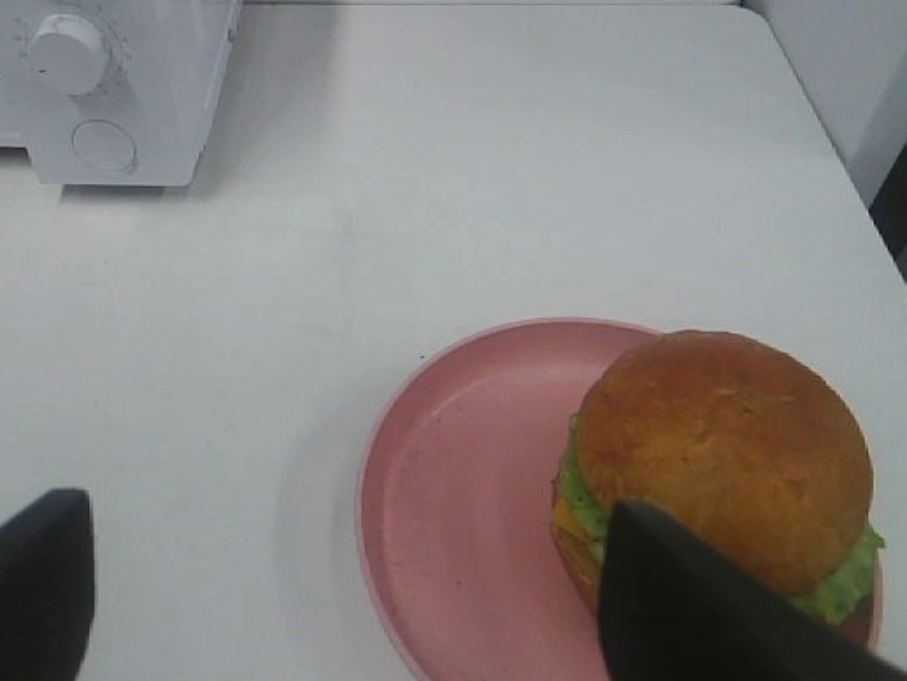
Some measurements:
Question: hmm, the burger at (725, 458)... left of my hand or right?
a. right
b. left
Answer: a.

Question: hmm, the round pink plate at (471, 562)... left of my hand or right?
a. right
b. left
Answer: a.

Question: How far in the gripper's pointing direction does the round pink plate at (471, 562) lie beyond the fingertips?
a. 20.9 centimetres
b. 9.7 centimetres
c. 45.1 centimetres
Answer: a.

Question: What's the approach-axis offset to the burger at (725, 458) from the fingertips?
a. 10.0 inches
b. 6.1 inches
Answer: b.

